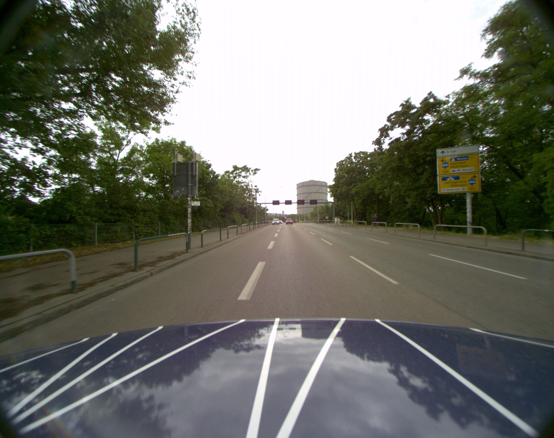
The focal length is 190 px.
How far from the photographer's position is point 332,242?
1247 cm

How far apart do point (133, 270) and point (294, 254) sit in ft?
19.8

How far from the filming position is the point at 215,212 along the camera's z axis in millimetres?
27871

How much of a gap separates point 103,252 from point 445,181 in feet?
68.4

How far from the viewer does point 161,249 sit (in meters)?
10.4

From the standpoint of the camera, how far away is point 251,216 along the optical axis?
48.6m

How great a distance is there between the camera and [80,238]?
9.17 meters

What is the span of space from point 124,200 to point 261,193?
29.8 metres

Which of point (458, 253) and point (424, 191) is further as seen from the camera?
point (424, 191)

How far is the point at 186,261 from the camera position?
7659mm

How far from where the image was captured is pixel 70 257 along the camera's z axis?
787cm

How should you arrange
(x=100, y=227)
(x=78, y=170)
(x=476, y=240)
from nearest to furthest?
(x=78, y=170) < (x=100, y=227) < (x=476, y=240)

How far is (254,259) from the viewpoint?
7949 mm

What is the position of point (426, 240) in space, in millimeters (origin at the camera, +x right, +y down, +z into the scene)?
(9599, 1230, 12557)

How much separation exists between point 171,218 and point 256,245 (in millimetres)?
8518

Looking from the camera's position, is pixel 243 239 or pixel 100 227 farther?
pixel 243 239

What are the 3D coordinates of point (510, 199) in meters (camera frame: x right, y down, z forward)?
(27.18, -2.49, 22.74)

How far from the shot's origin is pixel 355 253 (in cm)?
870

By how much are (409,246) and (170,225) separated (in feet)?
56.2

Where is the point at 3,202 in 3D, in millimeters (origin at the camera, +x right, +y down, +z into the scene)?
(-11994, -825, 8513)

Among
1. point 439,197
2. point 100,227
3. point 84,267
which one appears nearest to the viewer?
point 84,267

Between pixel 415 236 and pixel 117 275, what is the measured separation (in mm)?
17829

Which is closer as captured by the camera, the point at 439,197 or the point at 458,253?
the point at 458,253
